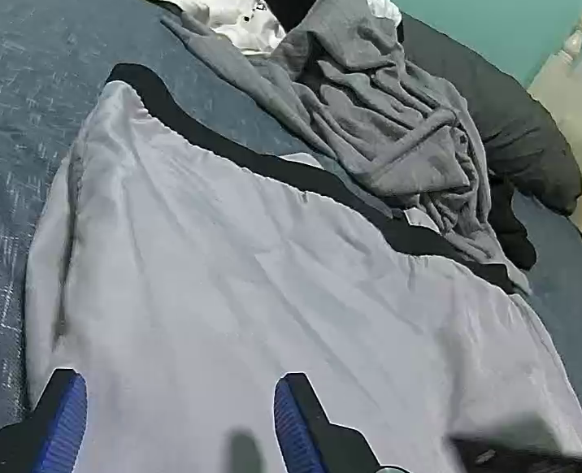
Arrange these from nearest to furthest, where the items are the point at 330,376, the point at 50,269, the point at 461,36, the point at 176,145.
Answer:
the point at 50,269, the point at 330,376, the point at 176,145, the point at 461,36

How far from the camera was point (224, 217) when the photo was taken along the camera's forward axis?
0.256 m

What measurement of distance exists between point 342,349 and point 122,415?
0.127 meters

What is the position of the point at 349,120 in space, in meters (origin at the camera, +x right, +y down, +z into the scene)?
(0.073, -0.137, 0.592)

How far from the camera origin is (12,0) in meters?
0.408

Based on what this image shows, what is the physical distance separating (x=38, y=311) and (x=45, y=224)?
0.042 m

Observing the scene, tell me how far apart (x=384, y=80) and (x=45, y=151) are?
525 mm

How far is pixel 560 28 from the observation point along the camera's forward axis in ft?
4.391

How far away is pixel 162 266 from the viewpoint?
18.7 cm

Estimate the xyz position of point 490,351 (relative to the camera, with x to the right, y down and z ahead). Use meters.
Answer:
(0.163, 0.088, 0.375)

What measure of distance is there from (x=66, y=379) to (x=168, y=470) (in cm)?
4.7

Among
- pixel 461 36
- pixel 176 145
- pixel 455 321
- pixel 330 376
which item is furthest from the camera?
pixel 461 36

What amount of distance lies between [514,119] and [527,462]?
101.3 centimetres

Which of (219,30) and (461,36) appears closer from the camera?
(219,30)

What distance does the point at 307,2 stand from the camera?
695 mm

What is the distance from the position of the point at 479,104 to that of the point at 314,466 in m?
1.079

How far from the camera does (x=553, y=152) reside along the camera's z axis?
1139 mm

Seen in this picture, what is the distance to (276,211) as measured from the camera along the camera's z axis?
29.8 centimetres

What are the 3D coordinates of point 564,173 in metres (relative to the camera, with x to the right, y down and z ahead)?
(0.711, -0.161, 1.155)

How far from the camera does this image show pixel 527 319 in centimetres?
47.5

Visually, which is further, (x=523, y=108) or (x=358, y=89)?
(x=523, y=108)

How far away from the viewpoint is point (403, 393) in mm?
254
